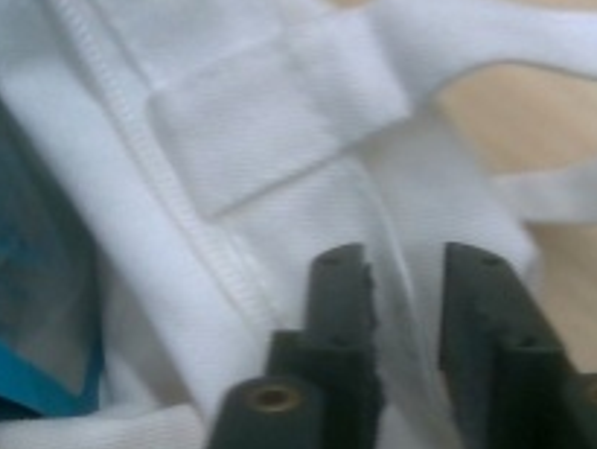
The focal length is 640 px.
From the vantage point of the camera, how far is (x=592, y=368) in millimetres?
159

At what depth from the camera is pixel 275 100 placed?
0.11 metres

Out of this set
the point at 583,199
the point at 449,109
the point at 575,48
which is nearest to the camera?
the point at 575,48

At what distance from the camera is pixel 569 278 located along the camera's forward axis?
171 mm

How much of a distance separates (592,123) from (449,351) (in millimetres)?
138

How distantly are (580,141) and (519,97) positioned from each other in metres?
0.02

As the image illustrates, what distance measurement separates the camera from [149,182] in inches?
4.14

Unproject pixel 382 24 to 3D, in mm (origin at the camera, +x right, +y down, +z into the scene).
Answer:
(14, -32, 101)

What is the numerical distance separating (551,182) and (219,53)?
98 mm

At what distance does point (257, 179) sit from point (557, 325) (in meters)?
0.10

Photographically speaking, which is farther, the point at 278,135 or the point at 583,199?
the point at 583,199

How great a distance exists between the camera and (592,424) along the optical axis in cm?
6.1

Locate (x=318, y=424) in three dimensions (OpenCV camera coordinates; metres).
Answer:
(0.002, 0.020, 0.064)

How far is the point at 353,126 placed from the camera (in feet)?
0.34

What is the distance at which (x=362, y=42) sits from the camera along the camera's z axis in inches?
4.08

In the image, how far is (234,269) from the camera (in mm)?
103

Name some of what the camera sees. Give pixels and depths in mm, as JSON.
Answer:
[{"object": "white hem", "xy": [211, 255], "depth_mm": 103}]
